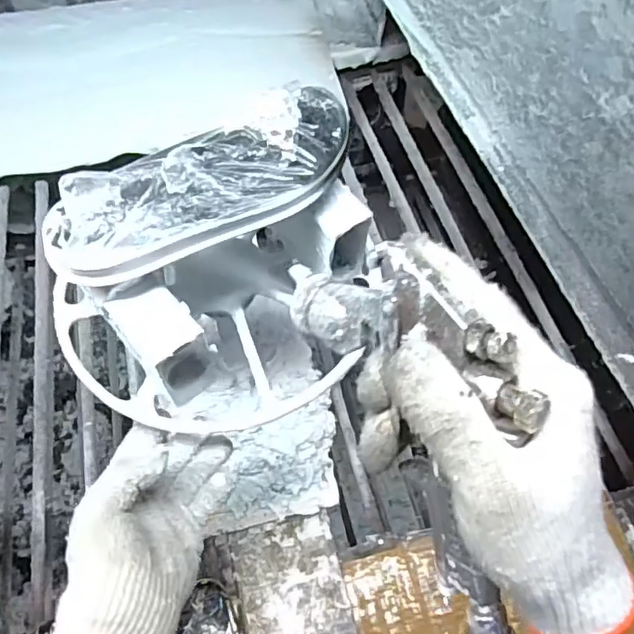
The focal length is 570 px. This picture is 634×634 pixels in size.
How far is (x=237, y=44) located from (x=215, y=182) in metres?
0.812

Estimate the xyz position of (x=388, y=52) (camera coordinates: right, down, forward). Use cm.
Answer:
(13.9, -51.6, 110.9)

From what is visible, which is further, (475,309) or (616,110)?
(616,110)

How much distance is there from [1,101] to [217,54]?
0.398 metres

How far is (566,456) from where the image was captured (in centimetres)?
21.4

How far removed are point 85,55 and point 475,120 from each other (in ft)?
2.431

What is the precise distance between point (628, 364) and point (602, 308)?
0.068 m

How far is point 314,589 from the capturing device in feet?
1.872

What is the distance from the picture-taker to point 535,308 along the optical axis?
0.834 meters

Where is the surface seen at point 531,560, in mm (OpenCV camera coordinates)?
(80, 91, 213)

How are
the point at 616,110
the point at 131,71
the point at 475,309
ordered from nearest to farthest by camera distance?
1. the point at 475,309
2. the point at 616,110
3. the point at 131,71

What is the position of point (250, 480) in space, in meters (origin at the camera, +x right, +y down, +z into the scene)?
(-0.071, 0.175, 0.606)

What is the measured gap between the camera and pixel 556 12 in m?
0.596

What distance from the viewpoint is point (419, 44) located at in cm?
88.5

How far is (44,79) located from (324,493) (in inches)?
35.88

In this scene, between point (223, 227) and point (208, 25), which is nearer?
point (223, 227)

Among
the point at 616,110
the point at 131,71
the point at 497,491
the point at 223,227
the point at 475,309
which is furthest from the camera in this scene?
the point at 131,71

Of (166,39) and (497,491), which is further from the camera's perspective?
(166,39)

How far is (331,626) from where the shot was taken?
0.556 metres

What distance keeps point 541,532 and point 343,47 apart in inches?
42.74

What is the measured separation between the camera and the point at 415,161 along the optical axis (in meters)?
1.005

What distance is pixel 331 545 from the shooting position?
0.589m

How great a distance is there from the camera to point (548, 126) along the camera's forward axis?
651 mm
